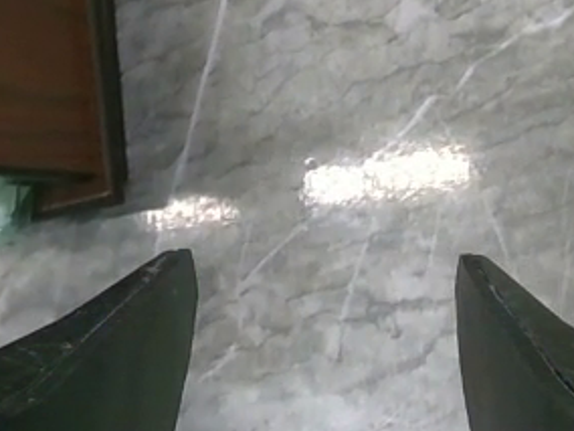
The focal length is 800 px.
Question: Depth comparison between the spot at (447, 229) and the spot at (150, 239): which is farther?
Answer: the spot at (150, 239)

Question: Is distance camera to the spot at (118, 183) smaller than 130 mm? Return a boolean.
Answer: false

Question: How far away from the viewer does the spot at (437, 355) sit?
Answer: 242 mm

Question: Along the viewing direction, how far away is the spot at (261, 15)?
Answer: 273 mm

Question: Not the pixel distance, the real one: how far is the spot at (261, 15) from the spot at (387, 296)?
Answer: 105 mm

